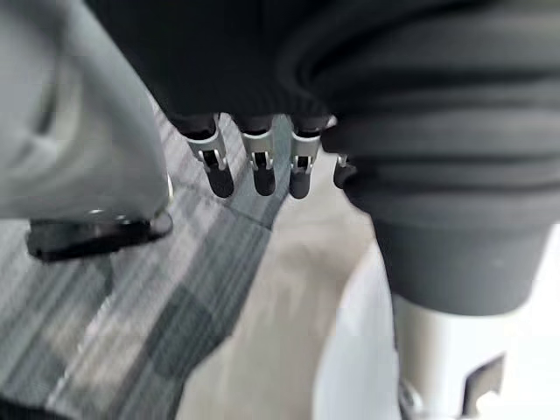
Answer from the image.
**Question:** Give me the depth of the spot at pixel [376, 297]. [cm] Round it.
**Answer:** 17 cm.

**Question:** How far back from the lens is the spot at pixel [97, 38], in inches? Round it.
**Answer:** 5 in.

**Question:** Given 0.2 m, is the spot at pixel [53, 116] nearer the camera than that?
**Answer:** Yes.

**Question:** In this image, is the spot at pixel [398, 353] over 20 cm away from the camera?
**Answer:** No.

